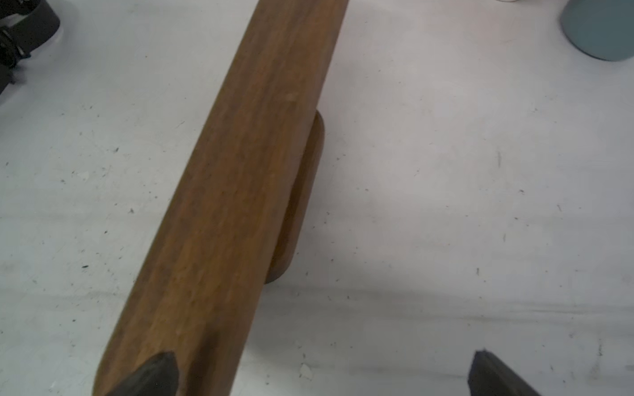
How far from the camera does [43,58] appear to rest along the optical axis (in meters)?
0.26

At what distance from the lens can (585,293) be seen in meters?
0.20

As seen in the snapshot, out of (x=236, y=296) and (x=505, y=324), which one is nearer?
(x=236, y=296)

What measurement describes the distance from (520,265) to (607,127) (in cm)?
14.3

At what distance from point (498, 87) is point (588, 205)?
109mm

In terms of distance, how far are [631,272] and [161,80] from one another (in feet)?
1.23

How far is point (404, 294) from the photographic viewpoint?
19.7cm

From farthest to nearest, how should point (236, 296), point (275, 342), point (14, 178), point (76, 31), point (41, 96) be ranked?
point (76, 31) → point (41, 96) → point (14, 178) → point (275, 342) → point (236, 296)

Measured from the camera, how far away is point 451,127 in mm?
240

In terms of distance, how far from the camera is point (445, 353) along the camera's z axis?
18.6 centimetres

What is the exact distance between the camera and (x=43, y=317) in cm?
19.1

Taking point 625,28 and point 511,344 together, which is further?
point 625,28

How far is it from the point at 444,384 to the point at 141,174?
0.24 metres

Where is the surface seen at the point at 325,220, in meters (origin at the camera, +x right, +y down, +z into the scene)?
(0.006, 0.015, 0.213)

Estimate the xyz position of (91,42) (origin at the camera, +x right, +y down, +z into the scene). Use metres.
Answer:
(-0.195, -0.126, 0.264)

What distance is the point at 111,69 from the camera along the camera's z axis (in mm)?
255

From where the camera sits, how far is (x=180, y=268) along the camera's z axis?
0.12 m

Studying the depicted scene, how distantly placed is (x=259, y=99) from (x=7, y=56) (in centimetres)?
24.8

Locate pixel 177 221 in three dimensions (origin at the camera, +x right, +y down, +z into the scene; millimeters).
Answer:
(-58, 9, 127)

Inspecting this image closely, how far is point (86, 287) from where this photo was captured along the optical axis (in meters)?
0.20

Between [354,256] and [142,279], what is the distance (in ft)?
0.41

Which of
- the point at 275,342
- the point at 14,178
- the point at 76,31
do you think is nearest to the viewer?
the point at 275,342

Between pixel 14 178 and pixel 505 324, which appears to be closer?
pixel 505 324
